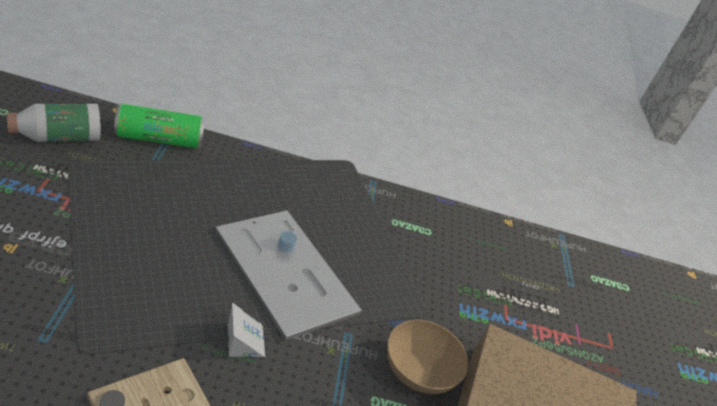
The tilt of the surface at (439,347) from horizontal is 48 degrees.
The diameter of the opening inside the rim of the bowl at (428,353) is 0.10 meters.
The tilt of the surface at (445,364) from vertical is 50 degrees.
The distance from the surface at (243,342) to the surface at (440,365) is 0.26 meters.
